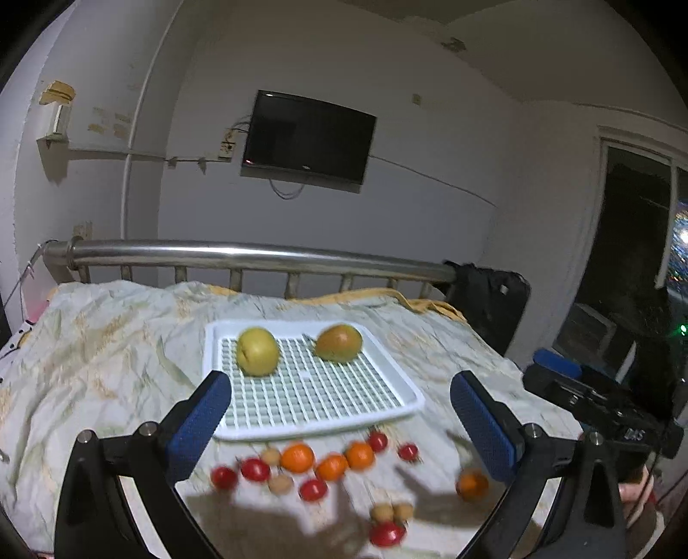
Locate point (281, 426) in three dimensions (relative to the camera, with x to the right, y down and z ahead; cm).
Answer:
(-6.8, 15.1, 27.7)

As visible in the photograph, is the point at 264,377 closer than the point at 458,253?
Yes

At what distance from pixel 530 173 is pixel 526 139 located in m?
0.369

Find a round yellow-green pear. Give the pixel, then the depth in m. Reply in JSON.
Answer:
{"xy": [257, 351], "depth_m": 0.354}

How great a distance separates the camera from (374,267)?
2.263ft

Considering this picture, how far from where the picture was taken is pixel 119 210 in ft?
2.461

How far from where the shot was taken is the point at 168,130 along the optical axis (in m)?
1.044

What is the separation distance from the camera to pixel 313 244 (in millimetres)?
1711

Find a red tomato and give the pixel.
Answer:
[387,533]

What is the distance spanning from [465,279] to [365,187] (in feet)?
3.568

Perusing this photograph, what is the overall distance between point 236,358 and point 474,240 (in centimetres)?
233.8

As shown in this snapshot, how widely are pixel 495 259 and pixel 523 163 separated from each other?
38.90 inches

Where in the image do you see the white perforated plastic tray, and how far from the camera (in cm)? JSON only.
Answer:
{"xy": [399, 397], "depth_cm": 40.6}

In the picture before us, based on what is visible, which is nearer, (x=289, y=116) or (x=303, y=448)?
(x=303, y=448)

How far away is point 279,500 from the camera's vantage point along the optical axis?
21.3 cm

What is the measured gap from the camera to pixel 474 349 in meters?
0.600

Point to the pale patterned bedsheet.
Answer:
(107, 344)

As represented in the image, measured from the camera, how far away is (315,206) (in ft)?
5.247

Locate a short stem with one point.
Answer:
(309, 338)

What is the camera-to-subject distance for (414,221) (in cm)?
187.4

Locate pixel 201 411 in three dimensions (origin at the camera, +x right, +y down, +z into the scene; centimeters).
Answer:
(-5.1, 4.3, 8.2)

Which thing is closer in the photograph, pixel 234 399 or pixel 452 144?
pixel 234 399
